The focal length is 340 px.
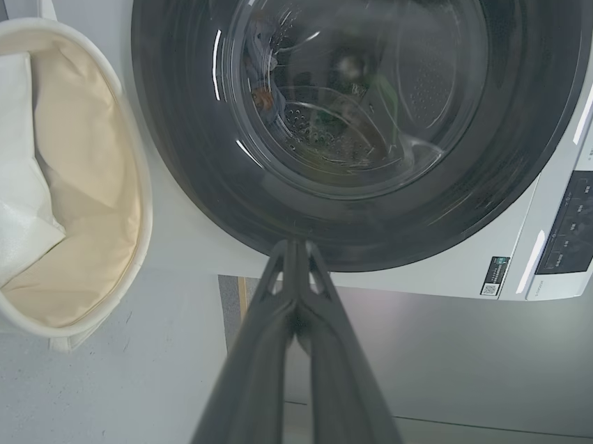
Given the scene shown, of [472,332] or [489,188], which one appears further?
[472,332]

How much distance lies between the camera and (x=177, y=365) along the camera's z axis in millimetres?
1109

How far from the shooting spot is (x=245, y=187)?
448mm

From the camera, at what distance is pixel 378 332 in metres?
1.62

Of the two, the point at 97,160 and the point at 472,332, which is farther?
the point at 472,332

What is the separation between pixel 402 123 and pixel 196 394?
4.102 ft

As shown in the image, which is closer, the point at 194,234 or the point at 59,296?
the point at 59,296

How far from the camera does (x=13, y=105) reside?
0.40 metres

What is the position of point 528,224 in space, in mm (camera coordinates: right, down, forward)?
(301, 3, 428)

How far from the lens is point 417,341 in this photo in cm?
159.2

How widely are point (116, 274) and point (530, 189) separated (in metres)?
0.52

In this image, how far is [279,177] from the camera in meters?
0.45

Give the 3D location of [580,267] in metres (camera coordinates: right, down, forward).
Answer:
(0.396, 0.064, 0.455)

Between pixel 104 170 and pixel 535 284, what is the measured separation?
2.037ft

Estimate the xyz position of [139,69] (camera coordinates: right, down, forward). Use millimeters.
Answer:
(-179, -174, 381)

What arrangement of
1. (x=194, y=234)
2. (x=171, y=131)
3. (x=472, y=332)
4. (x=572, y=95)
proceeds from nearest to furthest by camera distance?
(x=572, y=95) < (x=171, y=131) < (x=194, y=234) < (x=472, y=332)

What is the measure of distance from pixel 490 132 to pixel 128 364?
2.995 ft

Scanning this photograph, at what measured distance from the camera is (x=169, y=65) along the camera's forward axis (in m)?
0.38

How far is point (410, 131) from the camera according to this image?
1.362ft

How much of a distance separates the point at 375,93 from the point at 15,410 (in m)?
0.74

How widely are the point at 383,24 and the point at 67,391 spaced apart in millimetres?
825

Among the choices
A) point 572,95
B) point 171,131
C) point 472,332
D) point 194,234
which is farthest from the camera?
point 472,332

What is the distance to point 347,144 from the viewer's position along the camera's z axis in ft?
1.47
